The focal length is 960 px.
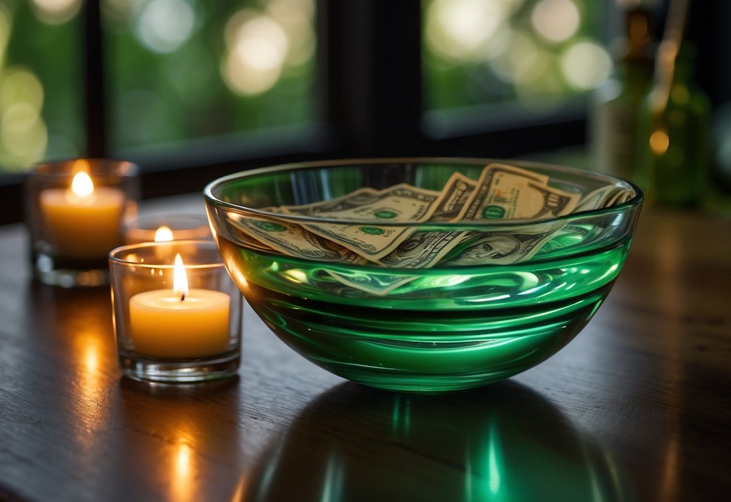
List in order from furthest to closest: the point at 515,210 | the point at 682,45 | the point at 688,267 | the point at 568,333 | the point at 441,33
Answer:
the point at 441,33
the point at 682,45
the point at 688,267
the point at 515,210
the point at 568,333

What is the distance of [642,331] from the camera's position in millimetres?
765

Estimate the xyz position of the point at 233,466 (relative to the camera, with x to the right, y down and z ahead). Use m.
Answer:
(-0.07, 0.11, 0.51)

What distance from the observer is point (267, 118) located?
3.58m

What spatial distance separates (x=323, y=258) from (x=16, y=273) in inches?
19.0

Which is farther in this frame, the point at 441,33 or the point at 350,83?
the point at 441,33

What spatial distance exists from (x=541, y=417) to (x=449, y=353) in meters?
0.07

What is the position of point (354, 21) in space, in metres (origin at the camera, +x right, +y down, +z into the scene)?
(-0.03, -0.58, 2.46)

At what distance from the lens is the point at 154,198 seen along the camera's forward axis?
2133 mm

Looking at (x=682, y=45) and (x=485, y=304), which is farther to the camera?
(x=682, y=45)

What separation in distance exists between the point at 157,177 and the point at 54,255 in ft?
4.06

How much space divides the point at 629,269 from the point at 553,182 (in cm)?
30

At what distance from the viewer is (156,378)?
0.64 m

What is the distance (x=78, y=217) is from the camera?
36.3 inches

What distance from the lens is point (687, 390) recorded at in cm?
62

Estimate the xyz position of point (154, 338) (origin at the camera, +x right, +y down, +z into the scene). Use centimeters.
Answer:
(-14, 6, 64)

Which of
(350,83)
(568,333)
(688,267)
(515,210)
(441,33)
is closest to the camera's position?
(568,333)

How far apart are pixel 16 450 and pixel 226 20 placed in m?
3.11

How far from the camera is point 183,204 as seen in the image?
1.31 m

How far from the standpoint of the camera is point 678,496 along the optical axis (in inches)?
18.6

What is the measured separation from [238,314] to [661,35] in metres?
3.20

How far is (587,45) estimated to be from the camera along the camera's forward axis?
3640 mm

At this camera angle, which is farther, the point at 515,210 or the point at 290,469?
the point at 515,210
